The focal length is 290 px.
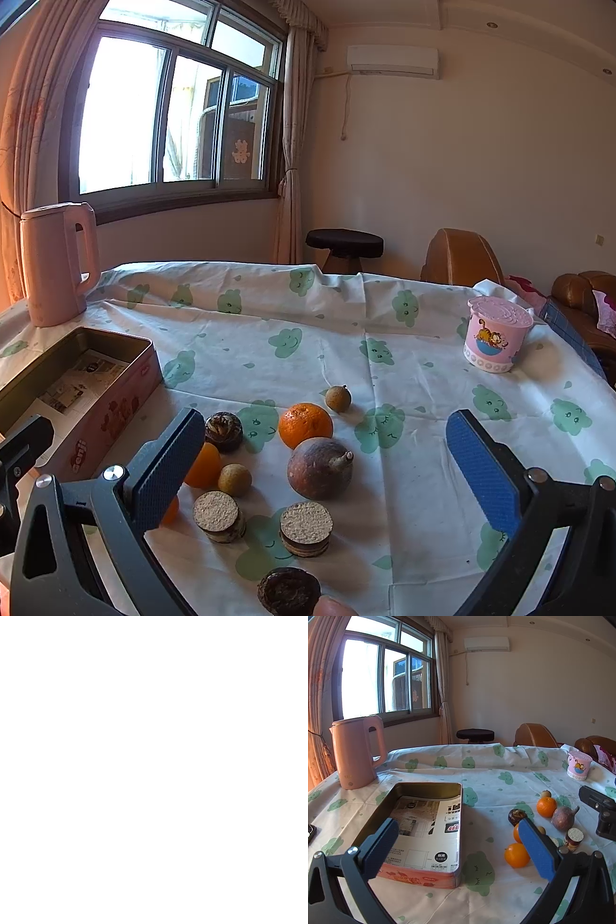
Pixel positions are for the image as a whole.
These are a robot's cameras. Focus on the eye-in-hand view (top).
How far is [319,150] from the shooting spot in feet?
7.813

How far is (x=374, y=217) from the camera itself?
242.8 centimetres

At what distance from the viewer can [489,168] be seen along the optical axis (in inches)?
73.19

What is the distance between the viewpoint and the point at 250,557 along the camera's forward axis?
0.448 feet

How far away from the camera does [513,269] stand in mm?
2047

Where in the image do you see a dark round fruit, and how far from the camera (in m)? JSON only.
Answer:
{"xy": [224, 430], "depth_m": 0.222}

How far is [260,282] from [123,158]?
130.5 cm

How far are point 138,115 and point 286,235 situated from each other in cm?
155.5

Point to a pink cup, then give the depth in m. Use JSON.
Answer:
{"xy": [497, 335], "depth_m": 0.325}

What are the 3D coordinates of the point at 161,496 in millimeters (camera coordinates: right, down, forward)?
(-46, 56, 66)

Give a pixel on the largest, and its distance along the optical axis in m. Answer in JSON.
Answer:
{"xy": [305, 425], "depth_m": 0.220}

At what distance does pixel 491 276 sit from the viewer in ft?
3.650

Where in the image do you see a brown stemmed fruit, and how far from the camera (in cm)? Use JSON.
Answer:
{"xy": [319, 468], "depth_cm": 17.3}

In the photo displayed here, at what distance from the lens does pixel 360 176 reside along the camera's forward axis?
2344mm

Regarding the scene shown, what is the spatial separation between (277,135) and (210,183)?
0.822 metres

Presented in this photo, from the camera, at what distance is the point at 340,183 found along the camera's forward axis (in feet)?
7.971

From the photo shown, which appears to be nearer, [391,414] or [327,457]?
[327,457]

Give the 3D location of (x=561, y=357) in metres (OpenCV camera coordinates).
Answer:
(0.365, 0.064, 0.297)

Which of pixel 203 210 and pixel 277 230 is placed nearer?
pixel 203 210

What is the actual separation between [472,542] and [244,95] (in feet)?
8.360

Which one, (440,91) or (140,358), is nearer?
(140,358)
